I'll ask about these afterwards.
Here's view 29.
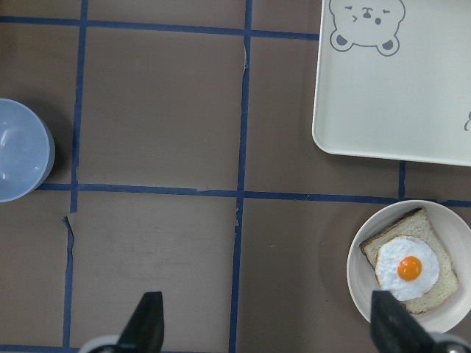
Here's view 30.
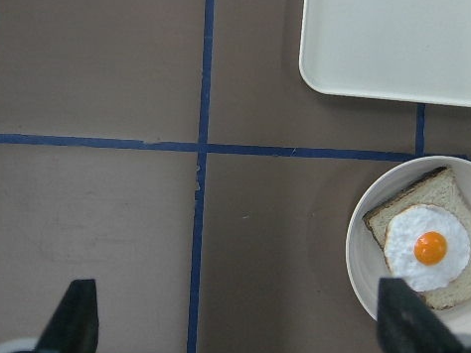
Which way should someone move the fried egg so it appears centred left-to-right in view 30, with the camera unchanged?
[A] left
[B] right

A

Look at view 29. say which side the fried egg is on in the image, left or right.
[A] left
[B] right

B

